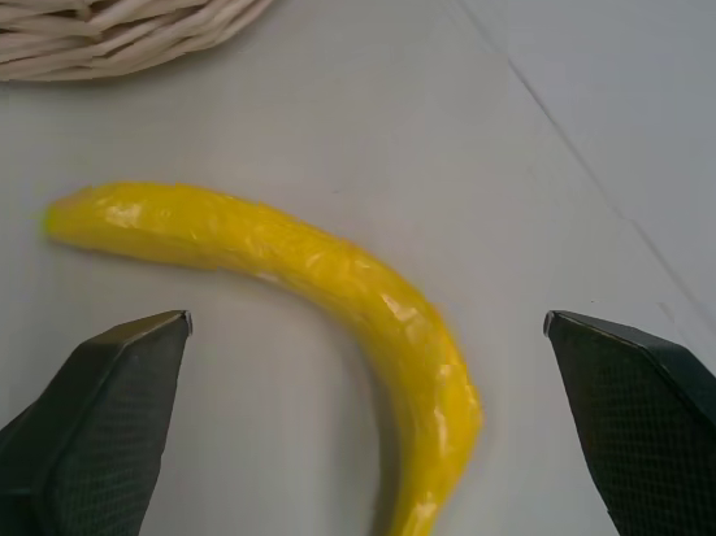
What's the camera's distance to the spot at (294,461)?
A. 0.102 meters B. 0.159 meters
-> B
Along the viewing direction, how far away is the spot at (113,199)?
A. 0.146 meters B. 0.074 meters
-> A
I need to know which of the spot at (655,445) and the spot at (51,275) is farther from the camera.
A. the spot at (655,445) B. the spot at (51,275)
-> B
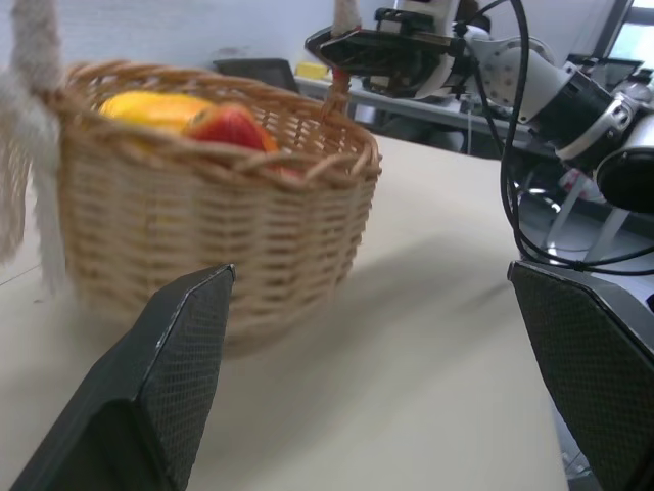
What's the camera's distance to the spot at (562,86)?
A. 0.328 meters B. 1.249 meters C. 0.640 meters
-> A
Along the viewing direction, how far away is the spot at (280,142)?
A. 0.184 meters B. 0.306 meters
-> B
I need to know which of the spot at (209,184) and the spot at (173,442) is farther from the camera.
A. the spot at (173,442) B. the spot at (209,184)
-> B
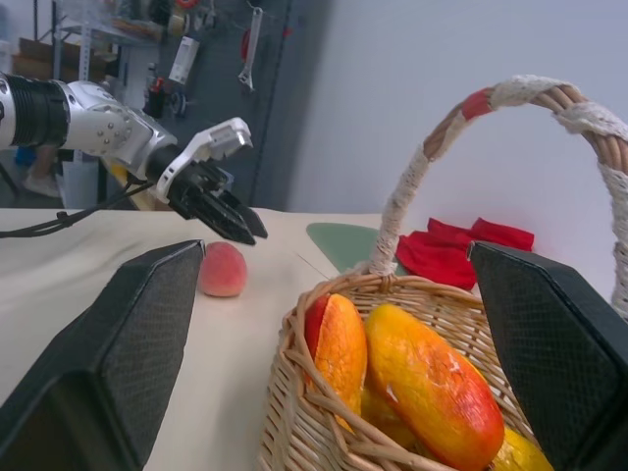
What's the camera's distance to the spot at (486,278)?
A. 0.055 meters B. 0.095 meters C. 0.282 meters D. 0.163 meters
-> B
Along the viewing direction, how far away is the spot at (43,301)?
A. 0.338 meters B. 0.685 meters
-> A
I need to know which of the spot at (579,126) and the spot at (532,370) is farther from the camera.
A. the spot at (532,370) B. the spot at (579,126)
-> B
